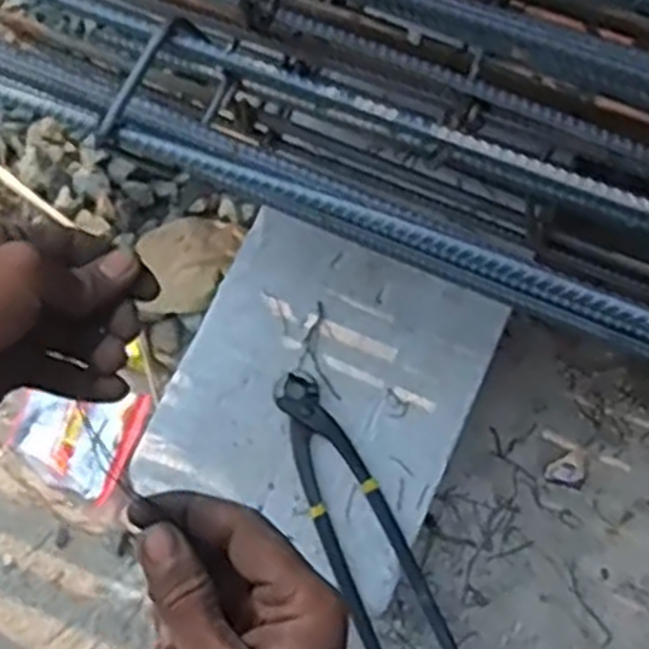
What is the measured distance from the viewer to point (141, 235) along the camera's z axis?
0.764m

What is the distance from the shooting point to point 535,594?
26.48 inches

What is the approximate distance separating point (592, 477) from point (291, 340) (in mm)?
256

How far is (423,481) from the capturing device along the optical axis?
62.5 centimetres

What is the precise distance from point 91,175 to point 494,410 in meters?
0.378

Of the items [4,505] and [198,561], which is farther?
[4,505]

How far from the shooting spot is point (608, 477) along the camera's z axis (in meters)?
0.709

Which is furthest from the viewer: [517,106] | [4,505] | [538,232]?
[4,505]

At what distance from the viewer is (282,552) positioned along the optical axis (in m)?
0.350

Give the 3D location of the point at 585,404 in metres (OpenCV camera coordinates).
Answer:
(0.204, 0.063, 0.734)

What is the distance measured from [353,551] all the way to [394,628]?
0.092 meters

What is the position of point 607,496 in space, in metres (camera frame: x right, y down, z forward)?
(0.211, 0.129, 0.702)

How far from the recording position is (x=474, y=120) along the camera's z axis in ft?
1.648

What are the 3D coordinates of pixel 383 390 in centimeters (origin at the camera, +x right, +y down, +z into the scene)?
(4.1, 4.6, 64.3)

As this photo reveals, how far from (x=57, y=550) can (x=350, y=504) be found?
0.227 m

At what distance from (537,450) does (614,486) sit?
6.1 cm

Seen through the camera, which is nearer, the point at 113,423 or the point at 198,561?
the point at 198,561

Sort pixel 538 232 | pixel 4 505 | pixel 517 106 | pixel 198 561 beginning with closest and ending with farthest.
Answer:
pixel 198 561, pixel 517 106, pixel 538 232, pixel 4 505

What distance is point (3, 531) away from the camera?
2.206 ft

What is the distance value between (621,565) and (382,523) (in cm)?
19.5

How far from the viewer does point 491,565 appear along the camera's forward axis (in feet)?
2.228

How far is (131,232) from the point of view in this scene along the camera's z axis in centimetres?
76.8

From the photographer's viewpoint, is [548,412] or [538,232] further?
[548,412]
